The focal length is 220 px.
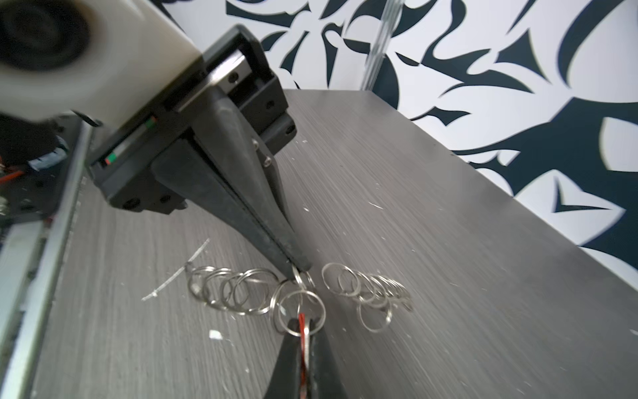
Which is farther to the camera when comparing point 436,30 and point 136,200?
point 436,30

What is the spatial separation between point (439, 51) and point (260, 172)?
70.2cm

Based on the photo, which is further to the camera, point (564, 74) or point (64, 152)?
point (564, 74)

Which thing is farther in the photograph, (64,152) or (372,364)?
(64,152)

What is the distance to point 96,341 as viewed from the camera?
6.89 inches

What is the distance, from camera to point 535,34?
43.0 centimetres

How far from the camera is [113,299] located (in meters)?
0.197

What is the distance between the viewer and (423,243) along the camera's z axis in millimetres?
319

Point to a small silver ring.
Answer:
(298, 276)

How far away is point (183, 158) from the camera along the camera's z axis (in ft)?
0.314

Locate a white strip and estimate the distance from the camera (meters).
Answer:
(167, 281), 0.216 meters

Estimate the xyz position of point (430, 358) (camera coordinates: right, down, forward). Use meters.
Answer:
(0.122, 0.142, 0.216)

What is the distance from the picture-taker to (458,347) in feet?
0.750

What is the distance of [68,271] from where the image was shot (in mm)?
205

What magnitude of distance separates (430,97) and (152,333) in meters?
0.739

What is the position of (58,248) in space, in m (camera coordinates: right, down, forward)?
(-0.239, 0.042, 0.216)

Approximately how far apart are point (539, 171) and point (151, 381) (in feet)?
2.221

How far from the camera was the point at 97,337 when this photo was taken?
17.7 cm

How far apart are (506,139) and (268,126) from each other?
1.920 feet
